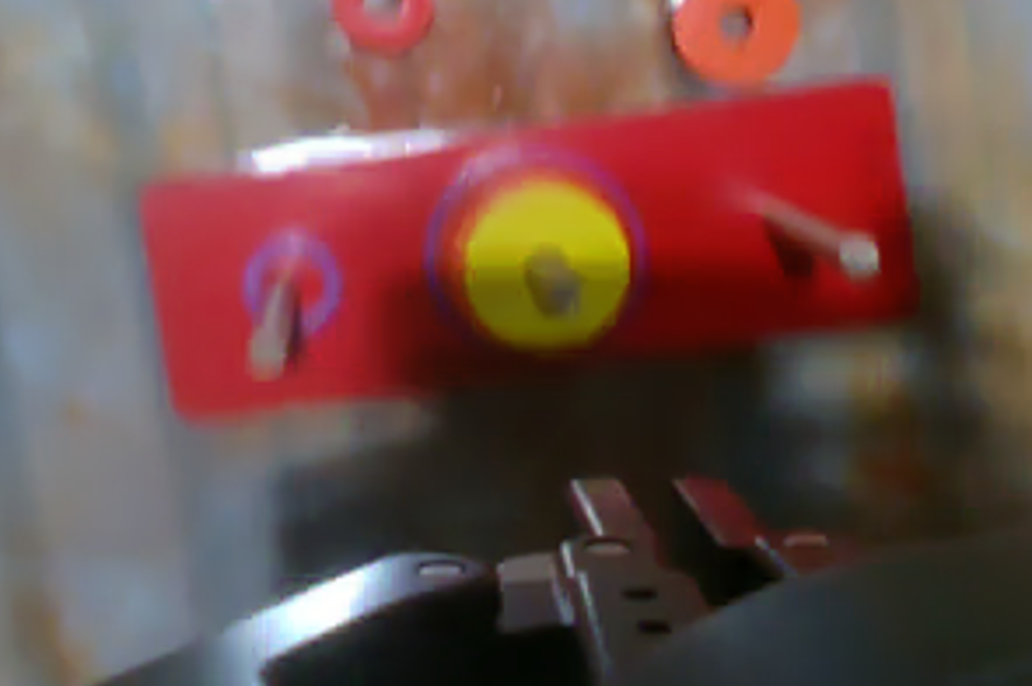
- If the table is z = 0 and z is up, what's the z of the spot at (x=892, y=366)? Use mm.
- 0 mm
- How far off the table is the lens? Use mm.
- 382 mm
